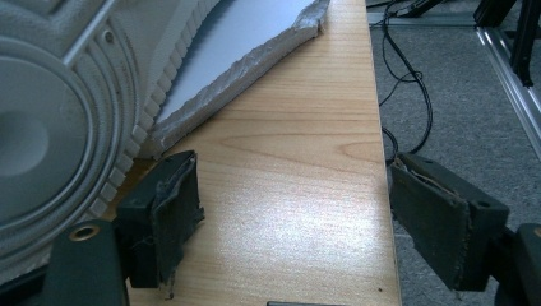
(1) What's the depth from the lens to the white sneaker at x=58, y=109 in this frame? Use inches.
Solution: Roughly 2.5 inches from the viewpoint.
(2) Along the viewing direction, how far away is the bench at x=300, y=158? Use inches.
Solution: Estimated at 4.5 inches.
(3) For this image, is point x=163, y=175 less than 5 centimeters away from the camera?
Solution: No.
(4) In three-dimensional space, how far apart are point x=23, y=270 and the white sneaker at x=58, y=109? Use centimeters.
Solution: It's about 4.1 centimeters.
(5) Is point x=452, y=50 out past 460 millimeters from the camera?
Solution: Yes.
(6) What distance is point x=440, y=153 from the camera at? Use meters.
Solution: Maybe 0.831 meters.
